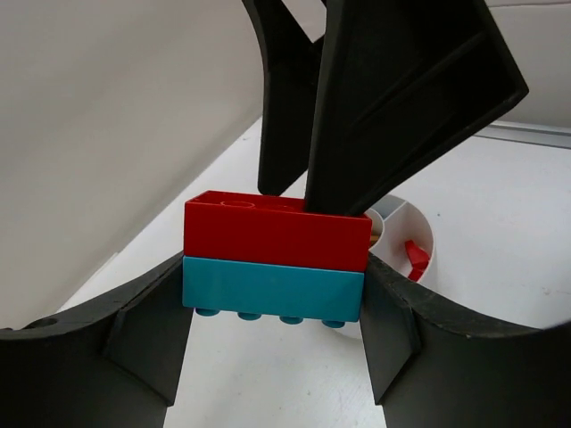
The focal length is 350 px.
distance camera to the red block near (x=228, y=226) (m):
0.118
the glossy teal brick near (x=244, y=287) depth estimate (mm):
121
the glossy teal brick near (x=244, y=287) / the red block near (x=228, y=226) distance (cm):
2.2
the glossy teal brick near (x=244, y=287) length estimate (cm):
6.2
